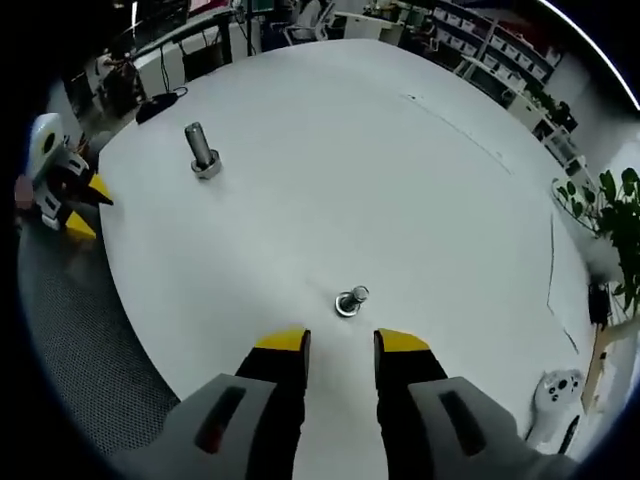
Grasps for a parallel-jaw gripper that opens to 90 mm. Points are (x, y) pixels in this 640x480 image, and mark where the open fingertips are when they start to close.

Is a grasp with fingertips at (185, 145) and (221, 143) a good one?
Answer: Yes

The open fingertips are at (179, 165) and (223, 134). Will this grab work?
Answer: Yes

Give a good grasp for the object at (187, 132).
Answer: [[185, 151], [215, 146]]

